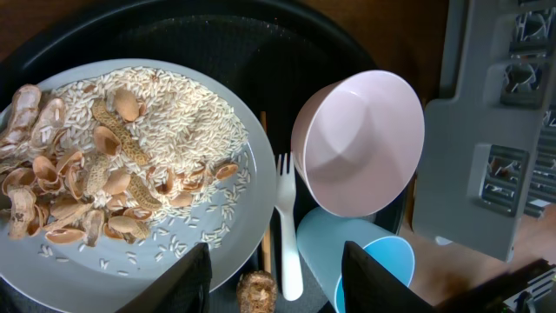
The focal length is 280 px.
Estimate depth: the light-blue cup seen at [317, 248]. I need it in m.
0.24
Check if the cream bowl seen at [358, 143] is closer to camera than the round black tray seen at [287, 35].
No
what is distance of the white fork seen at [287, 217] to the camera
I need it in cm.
25
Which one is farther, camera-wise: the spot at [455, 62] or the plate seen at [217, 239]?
spot at [455, 62]
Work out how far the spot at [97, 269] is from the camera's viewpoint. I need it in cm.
21
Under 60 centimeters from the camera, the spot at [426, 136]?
Yes
